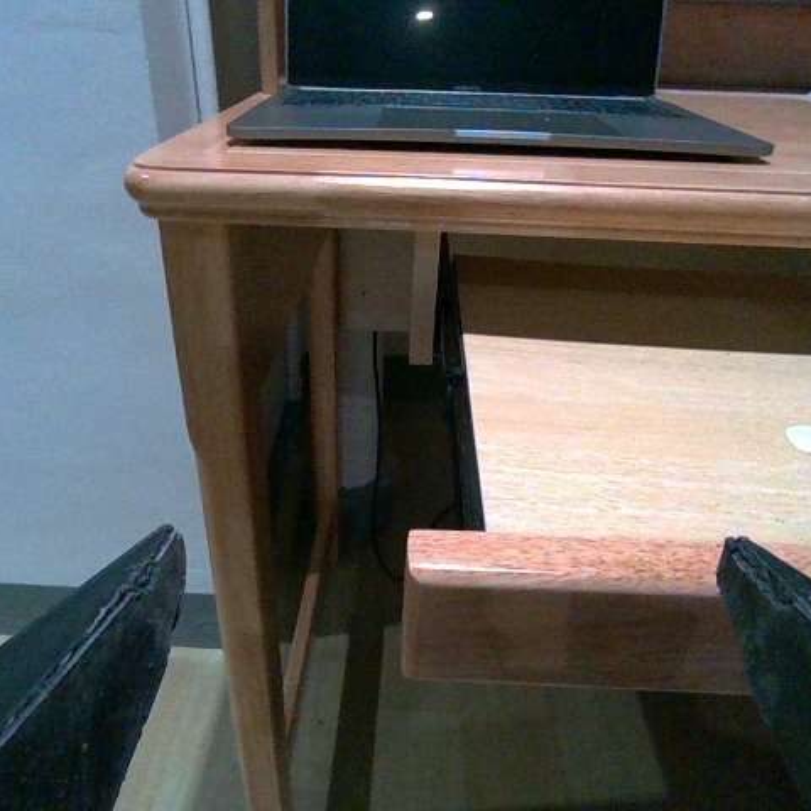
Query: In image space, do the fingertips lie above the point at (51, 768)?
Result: Yes.
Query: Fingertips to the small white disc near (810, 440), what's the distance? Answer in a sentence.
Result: The small white disc near (810, 440) lies roughly 24.1 cm from the fingertips.
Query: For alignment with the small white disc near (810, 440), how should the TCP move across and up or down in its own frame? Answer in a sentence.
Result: The alignment correction needed for the small white disc near (810, 440) in the tool frame is 16.5 cm right and 7.8 cm down.
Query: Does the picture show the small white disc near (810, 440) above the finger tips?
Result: Yes.
